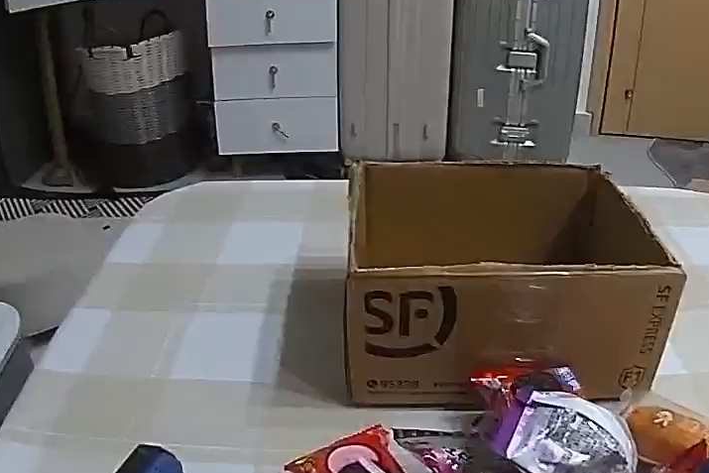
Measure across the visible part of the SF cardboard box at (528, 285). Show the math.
Actual size: about 24.5 cm
Endpoints: (347, 282), (682, 288)
Size in pixels = sqrt((682 - 347)^2 + (288 - 282)^2) = 335 px
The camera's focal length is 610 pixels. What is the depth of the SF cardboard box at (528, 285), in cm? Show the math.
Distance = focal length * actual size / size in pixels = 610 * 24.5 / 335 = 44.6 cm
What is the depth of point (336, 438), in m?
0.440
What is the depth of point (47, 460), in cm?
39.7
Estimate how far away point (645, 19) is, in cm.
252.9
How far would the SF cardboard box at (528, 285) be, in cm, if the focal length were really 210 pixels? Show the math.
Distance = focal length * actual size / size in pixels = 210 * 24.5 / 335 = 15.4 cm
